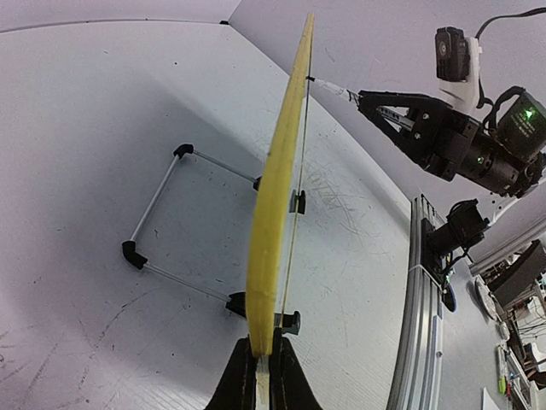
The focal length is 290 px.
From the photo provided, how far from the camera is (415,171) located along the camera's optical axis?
2.363 ft

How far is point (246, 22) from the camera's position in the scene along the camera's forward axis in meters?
0.741

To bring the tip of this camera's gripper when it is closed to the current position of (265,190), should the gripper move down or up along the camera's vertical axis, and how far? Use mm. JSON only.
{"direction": "up", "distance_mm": 54}

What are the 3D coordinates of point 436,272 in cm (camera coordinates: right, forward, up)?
(35.7, 52.5, -15.1)

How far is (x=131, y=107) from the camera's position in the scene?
319 mm

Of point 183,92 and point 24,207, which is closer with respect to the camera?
point 24,207

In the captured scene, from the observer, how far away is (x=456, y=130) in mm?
219

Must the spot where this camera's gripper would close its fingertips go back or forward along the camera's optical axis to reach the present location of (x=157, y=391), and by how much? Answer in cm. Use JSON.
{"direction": "forward", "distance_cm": 7.6}

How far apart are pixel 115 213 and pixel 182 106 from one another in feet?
0.665

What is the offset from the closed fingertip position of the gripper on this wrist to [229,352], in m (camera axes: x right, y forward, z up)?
(-0.031, 0.129, -0.077)

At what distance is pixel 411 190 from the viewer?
73.9 cm

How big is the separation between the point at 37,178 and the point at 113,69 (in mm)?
212

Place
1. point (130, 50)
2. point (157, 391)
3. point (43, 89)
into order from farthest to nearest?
point (130, 50) → point (43, 89) → point (157, 391)

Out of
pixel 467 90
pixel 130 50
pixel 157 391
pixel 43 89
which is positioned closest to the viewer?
pixel 157 391

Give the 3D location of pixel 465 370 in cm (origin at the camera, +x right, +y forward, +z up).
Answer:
(40.2, 41.9, -34.3)

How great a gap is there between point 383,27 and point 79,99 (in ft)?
2.229

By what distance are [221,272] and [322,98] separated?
607 mm

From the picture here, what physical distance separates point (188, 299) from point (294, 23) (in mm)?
739

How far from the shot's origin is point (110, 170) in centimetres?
25.5

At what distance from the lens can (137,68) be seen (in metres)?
0.370

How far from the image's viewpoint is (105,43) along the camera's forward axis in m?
0.361

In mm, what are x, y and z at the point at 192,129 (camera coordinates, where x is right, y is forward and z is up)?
(-95, 363, 91)

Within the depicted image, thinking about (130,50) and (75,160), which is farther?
(130,50)

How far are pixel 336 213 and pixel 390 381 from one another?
0.263 m

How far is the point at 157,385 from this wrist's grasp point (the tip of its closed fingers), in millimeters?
140

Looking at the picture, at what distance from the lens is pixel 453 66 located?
21.5 cm

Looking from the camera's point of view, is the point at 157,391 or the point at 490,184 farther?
the point at 490,184
